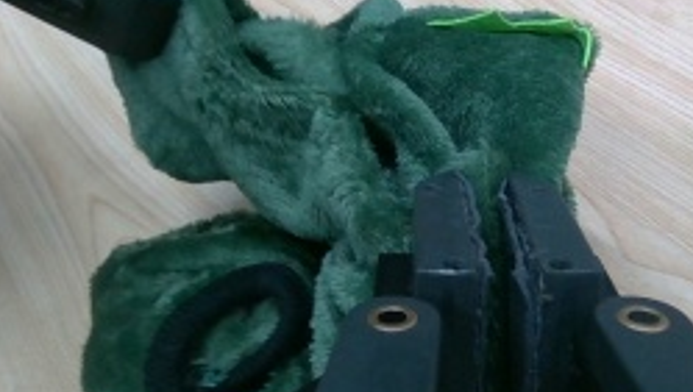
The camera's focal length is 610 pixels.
### What is the distance between the camera and the cloth at (368, 129)?
0.128 m

### How far are pixel (660, 20) and the cloth at (368, 129) from each other?
0.197 m

### Say which is nearer to the lens: pixel (660, 20) or pixel (271, 165).
pixel (271, 165)

### Which is further off, pixel (535, 296) or pixel (48, 221)?
pixel (48, 221)

### Pixel (507, 112) is how far from the camera?
0.114 m

### Give me the range from the camera to pixel (109, 382).
0.188 m

